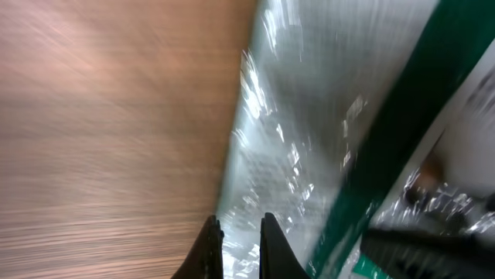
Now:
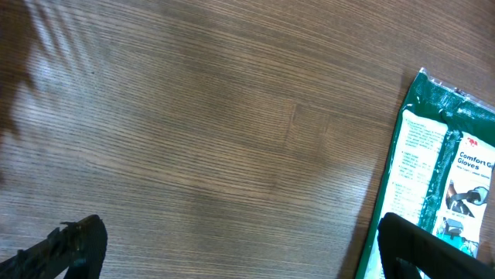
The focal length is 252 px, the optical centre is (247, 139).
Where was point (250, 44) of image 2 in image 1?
out of view
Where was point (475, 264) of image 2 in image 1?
on the gripper
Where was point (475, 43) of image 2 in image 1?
out of view
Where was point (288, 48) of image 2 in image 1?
out of view
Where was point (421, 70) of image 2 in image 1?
out of view
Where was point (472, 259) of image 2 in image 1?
on the gripper
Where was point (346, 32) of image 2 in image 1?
out of view
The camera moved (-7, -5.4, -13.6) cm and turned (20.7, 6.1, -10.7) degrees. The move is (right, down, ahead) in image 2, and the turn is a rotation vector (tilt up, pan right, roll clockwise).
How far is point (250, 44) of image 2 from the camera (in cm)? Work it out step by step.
In image 1: out of view, so can't triangulate
Estimated depth ≈ 22.7 cm
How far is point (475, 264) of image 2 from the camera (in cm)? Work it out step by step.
In image 1: it moves with the camera, so can't triangulate
Estimated depth ≈ 6.1 cm
